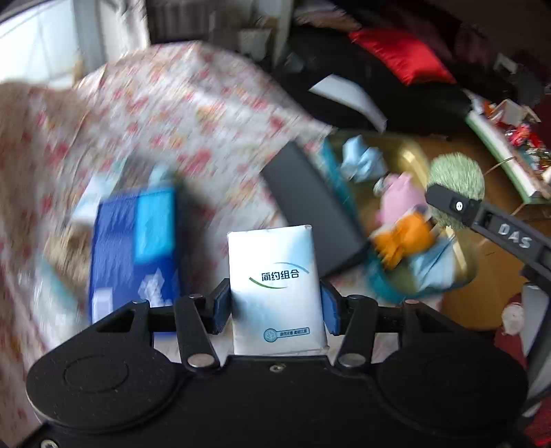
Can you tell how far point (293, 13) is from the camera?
0.895 metres
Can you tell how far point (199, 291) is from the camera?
0.245 metres
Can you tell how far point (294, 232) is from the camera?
0.130 metres
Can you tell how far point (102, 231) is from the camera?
0.204 metres
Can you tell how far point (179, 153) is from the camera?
0.347 metres
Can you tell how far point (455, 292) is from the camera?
0.698 metres
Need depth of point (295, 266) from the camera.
0.124 metres
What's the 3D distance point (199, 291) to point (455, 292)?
0.832 metres
